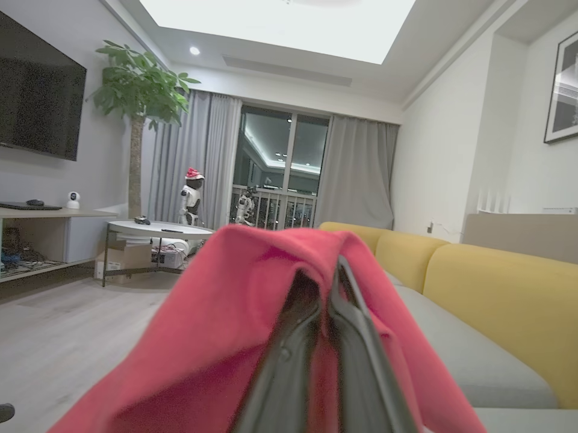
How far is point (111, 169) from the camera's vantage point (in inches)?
115.20

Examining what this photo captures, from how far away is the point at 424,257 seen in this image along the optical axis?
6.001 ft

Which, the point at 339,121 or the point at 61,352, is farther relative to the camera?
the point at 339,121

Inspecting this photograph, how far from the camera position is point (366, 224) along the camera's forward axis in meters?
3.67

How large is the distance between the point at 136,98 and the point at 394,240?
2.55m

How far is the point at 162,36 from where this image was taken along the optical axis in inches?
140.86

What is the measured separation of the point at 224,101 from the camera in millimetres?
3949

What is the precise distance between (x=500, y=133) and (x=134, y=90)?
296.4cm

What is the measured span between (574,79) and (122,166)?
3.59 m

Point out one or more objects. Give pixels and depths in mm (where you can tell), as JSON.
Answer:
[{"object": "round white table", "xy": [155, 229], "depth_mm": 2297}, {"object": "jersey", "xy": [221, 343]}]

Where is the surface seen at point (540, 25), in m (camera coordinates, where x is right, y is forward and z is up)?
(1.665, 1.776, 1.277)

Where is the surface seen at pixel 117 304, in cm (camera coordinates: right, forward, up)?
(-105.1, 197.8, -54.8)

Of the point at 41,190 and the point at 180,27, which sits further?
the point at 180,27

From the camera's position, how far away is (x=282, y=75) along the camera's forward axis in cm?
389.3

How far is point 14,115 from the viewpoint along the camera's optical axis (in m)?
1.91

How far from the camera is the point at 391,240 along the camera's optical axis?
2.50 meters

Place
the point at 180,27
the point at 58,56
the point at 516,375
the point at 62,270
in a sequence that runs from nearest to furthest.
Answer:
the point at 516,375 < the point at 58,56 < the point at 62,270 < the point at 180,27

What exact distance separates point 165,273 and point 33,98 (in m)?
1.56
